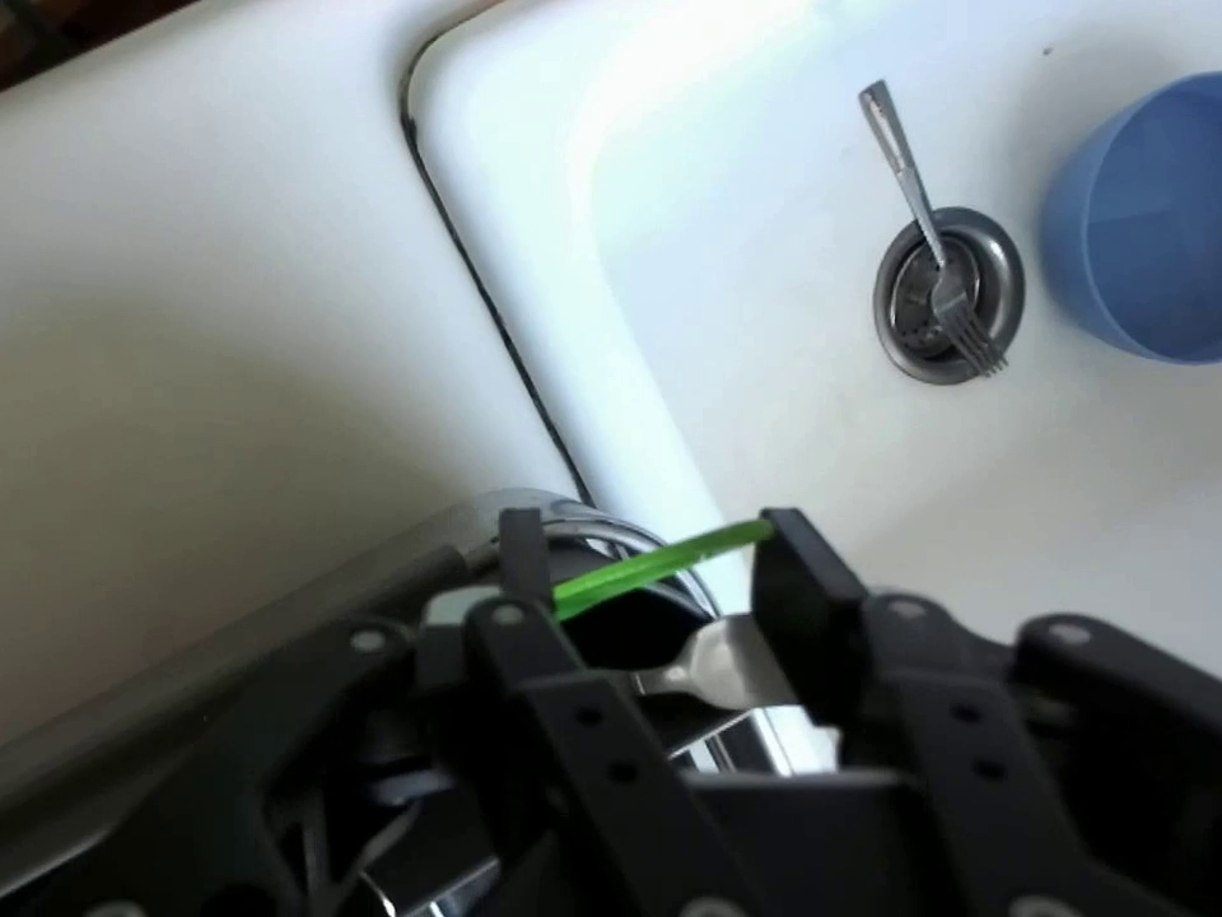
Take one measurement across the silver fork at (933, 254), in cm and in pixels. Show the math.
Physical span ≈ 20.4 cm
Edges: (862, 92), (986, 375)
Apparent span = √((986 − 862)² + (375 − 92)²) = 309 px
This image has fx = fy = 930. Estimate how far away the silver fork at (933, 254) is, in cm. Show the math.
Depth = focal length × physical span / apparent span = 930 × 20.4 / 309 = 61.4 cm
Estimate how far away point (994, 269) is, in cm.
61.1
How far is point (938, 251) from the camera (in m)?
0.60
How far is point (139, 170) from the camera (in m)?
0.32
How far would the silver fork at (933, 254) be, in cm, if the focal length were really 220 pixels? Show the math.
Depth = focal length × physical span / apparent span = 220 × 20.4 / 309 = 14.5 cm
